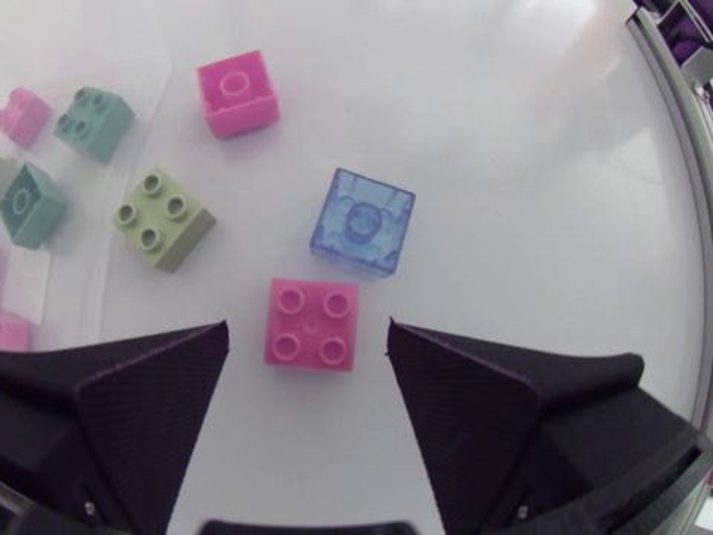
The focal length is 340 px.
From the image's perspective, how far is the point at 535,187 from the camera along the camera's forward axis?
0.157 metres

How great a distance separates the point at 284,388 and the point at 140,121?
149 millimetres

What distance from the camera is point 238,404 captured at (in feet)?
0.411

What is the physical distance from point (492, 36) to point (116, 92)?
9.34 inches

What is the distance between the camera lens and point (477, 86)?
0.162 meters

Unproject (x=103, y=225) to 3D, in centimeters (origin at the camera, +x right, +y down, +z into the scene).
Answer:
(-11.9, -1.8, 12.6)

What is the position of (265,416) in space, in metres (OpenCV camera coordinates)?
(-0.036, 0.063, 0.126)

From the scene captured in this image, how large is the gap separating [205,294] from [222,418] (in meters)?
0.054

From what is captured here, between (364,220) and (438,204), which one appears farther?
(438,204)

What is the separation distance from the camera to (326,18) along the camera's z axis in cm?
15.7

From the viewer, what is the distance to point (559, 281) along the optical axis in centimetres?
15.2

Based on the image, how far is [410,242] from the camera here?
14.4cm

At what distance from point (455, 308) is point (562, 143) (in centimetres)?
12.3

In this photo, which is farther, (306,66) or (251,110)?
(306,66)

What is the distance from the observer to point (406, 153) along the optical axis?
0.491 feet

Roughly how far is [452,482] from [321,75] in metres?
0.175

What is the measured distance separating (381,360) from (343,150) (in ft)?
0.304

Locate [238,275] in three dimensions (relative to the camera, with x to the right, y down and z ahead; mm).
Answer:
(-48, 4, 133)

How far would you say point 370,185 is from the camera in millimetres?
122

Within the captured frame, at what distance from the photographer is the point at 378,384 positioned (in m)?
0.134

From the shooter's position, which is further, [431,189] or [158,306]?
[431,189]
